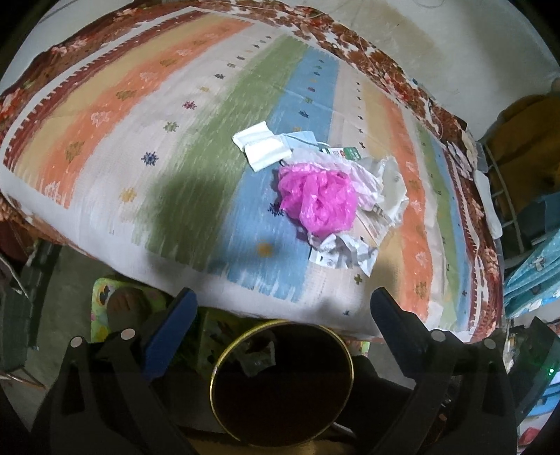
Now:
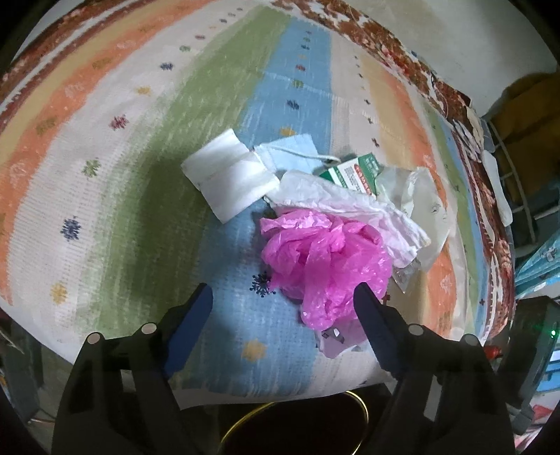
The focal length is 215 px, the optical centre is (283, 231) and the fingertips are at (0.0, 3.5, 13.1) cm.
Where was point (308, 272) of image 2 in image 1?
[305, 193]
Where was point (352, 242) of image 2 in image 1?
[331, 178]
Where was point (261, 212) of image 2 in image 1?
[278, 170]
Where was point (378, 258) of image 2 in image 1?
[346, 188]
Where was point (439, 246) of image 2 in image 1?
[397, 202]
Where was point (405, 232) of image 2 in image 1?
[365, 179]
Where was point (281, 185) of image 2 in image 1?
[292, 154]
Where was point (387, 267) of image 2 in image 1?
[352, 195]
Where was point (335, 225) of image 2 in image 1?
[322, 171]
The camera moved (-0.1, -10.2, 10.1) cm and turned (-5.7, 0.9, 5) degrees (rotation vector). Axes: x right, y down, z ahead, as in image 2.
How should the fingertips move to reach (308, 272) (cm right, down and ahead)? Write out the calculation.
Same point in image 1: (305, 193)
Lens distortion: small
Without the rotation = (305, 193) rotated by (5.7, -0.9, -5) degrees = (298, 169)
Parallax in y = 169 - 272 = -103 px
Pixels from centre = 169 - 231 = -62 px
Depth = (focal length × move down - pixels from centre × move ahead) / parallax = (215 × (-10.2) - (-62) × 10.1) / (-103) = (-2193 - (-626.2)) / (-103) = -1566.8 / (-103) = 15.2 cm
Right of the camera = (x - centre x) × depth / focal length = (308 - 283) × 15.2 / 215 = 1.8 cm
Down from the camera = (y - centre y) × depth / focal length = (272 - 231) × 15.2 / 215 = 2.9 cm
Offset = (right, down, depth) - fingertips = (1.8, 2.9, 15.2) - (0.0, 3.5, 13.1) = (1.8, -0.6, 2.1) cm
Is that point where the fingertips would close? no
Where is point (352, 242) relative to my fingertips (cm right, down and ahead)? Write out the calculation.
Same point in image 1: (331, 178)
Lens distortion: small
Without the rotation = (331, 178) rotated by (5.7, -0.9, -5) degrees = (323, 151)
Parallax in y = 151 - 242 = -91 px
Pixels from centre = 151 - 231 = -80 px
Depth = (focal length × move down - pixels from centre × move ahead) / parallax = (215 × (-10.2) - (-80) × 10.1) / (-91) = (-2193 - (-808)) / (-91) = -1385 / (-91) = 15.2 cm
Right of the camera = (x - centre x) × depth / focal length = (352 - 283) × 15.2 / 215 = 4.9 cm
Down from the camera = (y - centre y) × depth / focal length = (242 - 231) × 15.2 / 215 = 0.8 cm
Offset = (right, down, depth) - fingertips = (4.9, 0.8, 15.2) - (0.0, 3.5, 13.1) = (4.9, -2.7, 2.1) cm
Is that point where the fingertips would close? no
